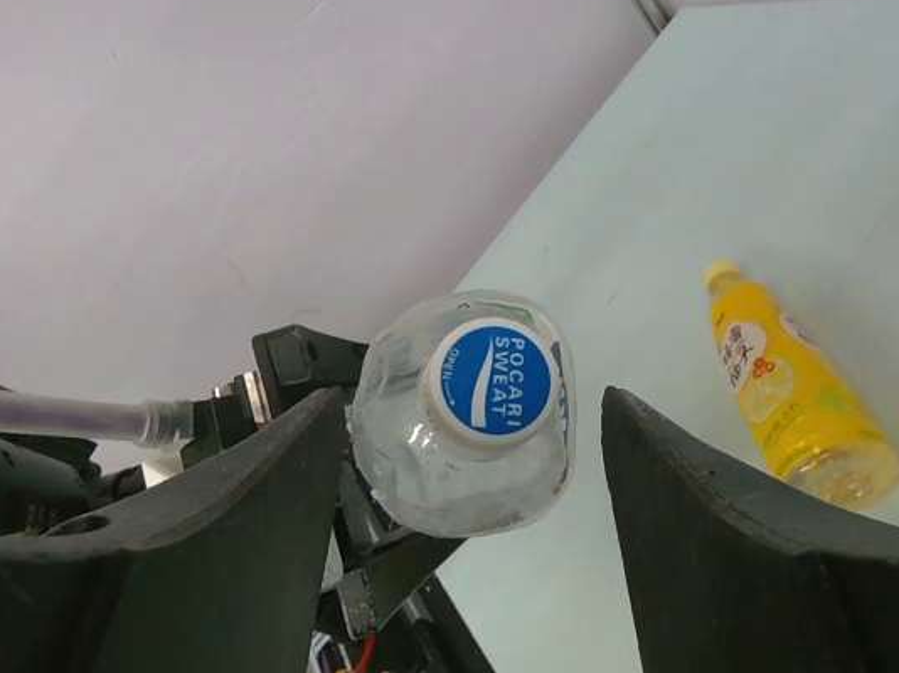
### Estimate the left/right move needed to align the gripper with the yellow bottle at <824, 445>.
right by 7.9 inches

### Estimate the left/right move needed to align the gripper with the white label at <744, 340>.
right by 7.4 inches

### Estimate the left/right move needed to align the gripper with the yellow cap at <723, 268>.
right by 8.0 inches

### gripper pushed 10 inches where it points... still short of the yellow bottle?
no

### Can you tell me the distance from the gripper's fingers to the blue cap at <490, 374>?
0.3 inches

